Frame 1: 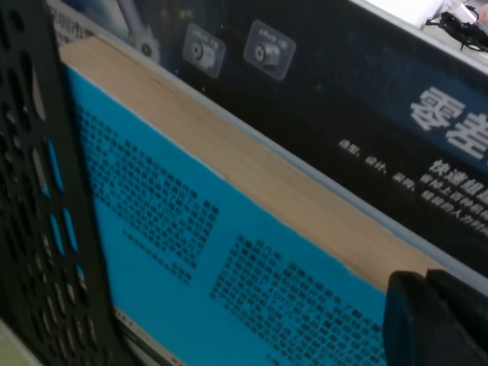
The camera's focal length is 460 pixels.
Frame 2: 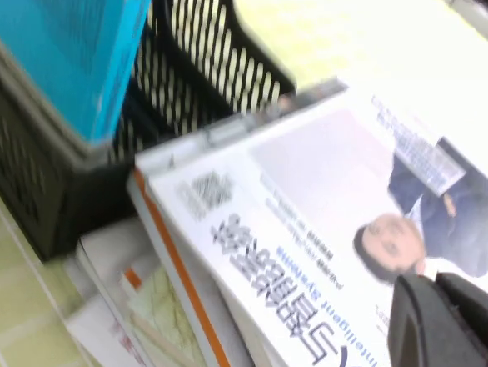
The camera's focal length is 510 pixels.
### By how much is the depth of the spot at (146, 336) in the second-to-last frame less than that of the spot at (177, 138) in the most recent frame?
15.9 centimeters

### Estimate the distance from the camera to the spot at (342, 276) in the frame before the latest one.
13.8 centimeters

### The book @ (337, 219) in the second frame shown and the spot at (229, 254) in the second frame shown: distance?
8.9 centimeters

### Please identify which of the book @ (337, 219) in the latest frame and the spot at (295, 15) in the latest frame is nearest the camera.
the book @ (337, 219) in the latest frame

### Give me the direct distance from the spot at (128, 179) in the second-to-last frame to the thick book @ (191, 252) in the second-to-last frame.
3.6 centimeters

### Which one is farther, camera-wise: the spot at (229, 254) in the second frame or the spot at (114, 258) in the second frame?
the spot at (114, 258) in the second frame

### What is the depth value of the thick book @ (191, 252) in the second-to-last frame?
17.3 centimeters

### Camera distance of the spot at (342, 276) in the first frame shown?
13.8 centimeters

